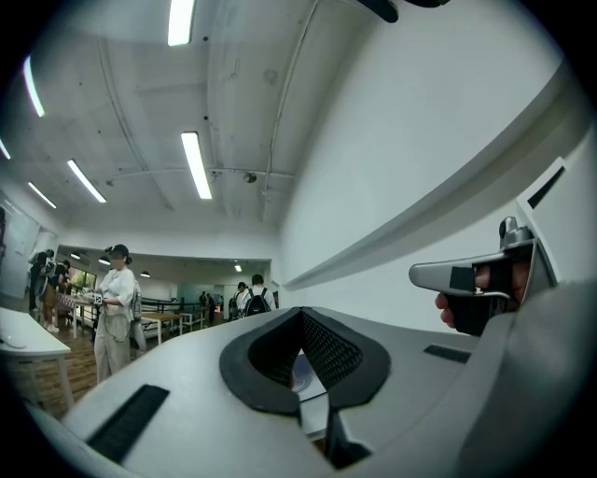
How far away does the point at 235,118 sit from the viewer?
4.624ft

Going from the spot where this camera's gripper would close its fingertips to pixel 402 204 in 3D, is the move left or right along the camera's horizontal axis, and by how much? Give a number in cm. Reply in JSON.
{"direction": "right", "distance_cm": 44.1}

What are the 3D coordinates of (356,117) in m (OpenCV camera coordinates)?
(0.400, -0.848, 0.768)

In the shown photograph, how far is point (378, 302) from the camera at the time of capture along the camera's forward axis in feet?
2.620

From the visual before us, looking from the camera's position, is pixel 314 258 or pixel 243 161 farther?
pixel 243 161

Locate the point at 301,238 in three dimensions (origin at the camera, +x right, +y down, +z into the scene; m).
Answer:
(0.026, 0.005, 1.783)

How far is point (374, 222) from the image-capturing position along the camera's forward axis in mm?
688

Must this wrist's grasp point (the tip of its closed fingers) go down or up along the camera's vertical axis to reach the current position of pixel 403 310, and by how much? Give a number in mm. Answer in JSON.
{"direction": "down", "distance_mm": 343}

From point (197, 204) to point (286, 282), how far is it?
9.066ft

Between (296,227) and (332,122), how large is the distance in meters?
1.362

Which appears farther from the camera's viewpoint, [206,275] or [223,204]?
[206,275]

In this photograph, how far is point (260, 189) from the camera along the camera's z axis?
8.441 ft

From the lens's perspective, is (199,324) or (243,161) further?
(199,324)

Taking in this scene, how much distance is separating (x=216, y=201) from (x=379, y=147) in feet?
10.529

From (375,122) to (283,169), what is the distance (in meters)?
1.711

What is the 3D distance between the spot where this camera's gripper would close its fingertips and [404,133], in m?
0.803

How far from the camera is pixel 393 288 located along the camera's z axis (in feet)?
2.320

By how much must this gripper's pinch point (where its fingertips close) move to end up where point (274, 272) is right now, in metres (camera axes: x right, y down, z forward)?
(-0.563, 0.704, 2.947)

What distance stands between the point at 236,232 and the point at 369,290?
3022 mm

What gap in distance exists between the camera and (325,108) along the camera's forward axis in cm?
121.1

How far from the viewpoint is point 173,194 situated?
243.4 cm

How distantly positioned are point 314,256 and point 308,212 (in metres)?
0.525

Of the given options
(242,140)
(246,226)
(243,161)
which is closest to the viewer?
(242,140)

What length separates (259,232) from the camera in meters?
3.299

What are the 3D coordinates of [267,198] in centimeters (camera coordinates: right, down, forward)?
(-63.2, -77.5, 265.3)

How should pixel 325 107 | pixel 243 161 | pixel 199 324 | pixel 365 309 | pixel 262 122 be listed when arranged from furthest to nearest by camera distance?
pixel 199 324, pixel 243 161, pixel 262 122, pixel 325 107, pixel 365 309

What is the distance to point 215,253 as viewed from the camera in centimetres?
280.6
